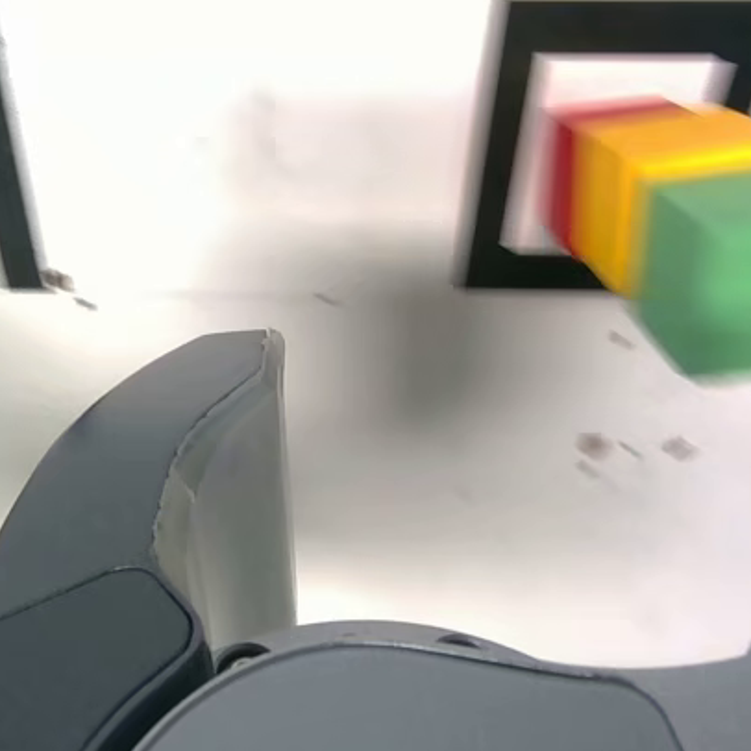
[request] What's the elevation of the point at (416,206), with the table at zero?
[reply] about 0.0 cm
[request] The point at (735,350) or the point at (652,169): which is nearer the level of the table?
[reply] the point at (652,169)
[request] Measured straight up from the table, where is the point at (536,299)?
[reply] about 0.0 cm
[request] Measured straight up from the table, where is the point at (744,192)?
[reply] about 9.9 cm
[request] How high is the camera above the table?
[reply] about 27.4 cm
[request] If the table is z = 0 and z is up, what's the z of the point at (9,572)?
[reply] about 22.2 cm
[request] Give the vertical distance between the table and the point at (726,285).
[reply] about 11.9 cm
